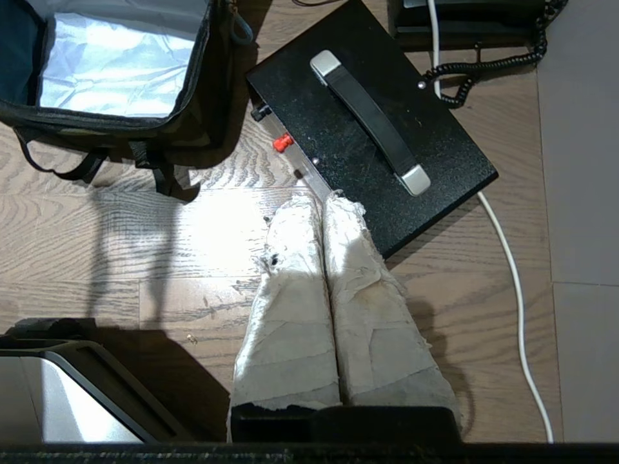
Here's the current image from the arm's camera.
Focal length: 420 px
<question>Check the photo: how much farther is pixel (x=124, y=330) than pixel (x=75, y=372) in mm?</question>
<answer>Around 246 millimetres</answer>
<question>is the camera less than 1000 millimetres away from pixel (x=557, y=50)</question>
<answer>Yes</answer>
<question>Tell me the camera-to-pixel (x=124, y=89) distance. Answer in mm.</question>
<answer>Around 618 millimetres</answer>
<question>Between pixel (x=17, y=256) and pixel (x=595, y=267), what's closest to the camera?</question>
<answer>Pixel (x=595, y=267)</answer>
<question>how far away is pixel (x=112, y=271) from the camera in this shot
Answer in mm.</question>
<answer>Around 602 millimetres</answer>
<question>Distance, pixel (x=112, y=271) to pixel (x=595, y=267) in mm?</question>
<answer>Around 642 millimetres</answer>
